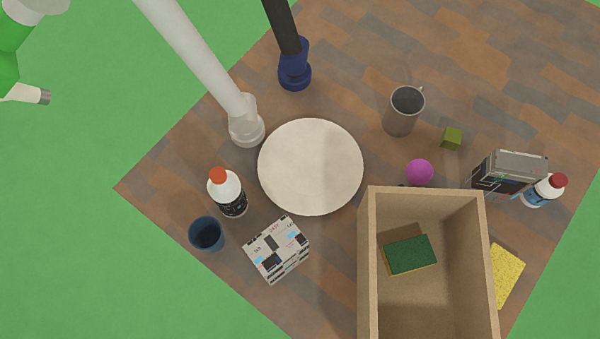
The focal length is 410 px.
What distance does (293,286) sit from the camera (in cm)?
82.9

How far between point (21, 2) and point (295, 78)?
1.824 feet

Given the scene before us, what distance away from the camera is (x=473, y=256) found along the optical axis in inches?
28.30

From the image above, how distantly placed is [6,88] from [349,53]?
72.2cm

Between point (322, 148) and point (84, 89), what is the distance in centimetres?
150.8

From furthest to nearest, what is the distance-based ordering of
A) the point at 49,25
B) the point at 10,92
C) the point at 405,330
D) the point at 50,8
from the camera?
1. the point at 49,25
2. the point at 405,330
3. the point at 10,92
4. the point at 50,8

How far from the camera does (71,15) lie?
211.2 centimetres

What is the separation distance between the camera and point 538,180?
749 mm

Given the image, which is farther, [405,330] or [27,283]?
[27,283]

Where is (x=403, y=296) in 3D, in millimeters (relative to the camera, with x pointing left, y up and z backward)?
(-205, -252, -817)

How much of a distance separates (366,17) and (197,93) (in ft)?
3.541

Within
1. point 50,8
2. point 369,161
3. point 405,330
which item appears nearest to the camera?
point 50,8

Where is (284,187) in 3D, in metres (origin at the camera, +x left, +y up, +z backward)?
(0.035, -0.039, -0.899)

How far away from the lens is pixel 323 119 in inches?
37.38

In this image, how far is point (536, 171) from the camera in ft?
2.393

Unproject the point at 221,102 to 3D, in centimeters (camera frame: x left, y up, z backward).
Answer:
(14.8, 12.7, -78.3)

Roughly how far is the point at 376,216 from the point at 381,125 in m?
0.224

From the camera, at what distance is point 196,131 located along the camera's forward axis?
0.960 meters

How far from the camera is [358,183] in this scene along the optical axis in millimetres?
892

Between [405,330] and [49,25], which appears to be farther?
[49,25]

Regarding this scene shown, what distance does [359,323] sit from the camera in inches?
29.95

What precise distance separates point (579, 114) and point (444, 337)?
61.1 cm

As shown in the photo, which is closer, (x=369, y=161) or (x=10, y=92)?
(x=10, y=92)
